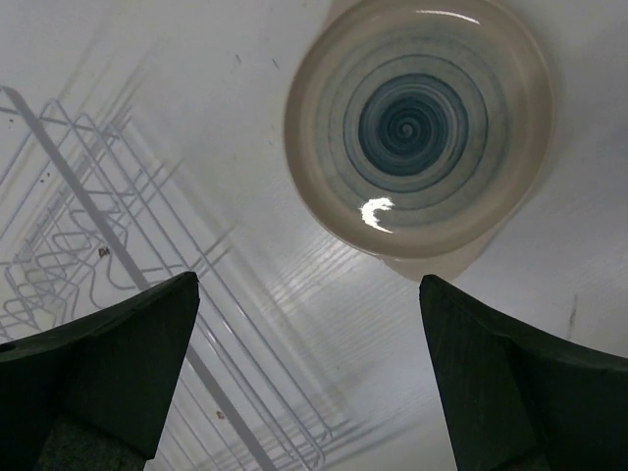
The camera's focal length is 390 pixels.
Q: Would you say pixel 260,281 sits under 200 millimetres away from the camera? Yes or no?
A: no
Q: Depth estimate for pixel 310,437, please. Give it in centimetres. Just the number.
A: 36.5
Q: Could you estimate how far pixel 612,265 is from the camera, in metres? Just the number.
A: 0.249
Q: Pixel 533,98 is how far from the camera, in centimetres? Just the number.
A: 25.2
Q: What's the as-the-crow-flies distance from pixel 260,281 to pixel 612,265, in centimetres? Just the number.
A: 27.1
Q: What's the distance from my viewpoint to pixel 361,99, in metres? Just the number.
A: 0.295
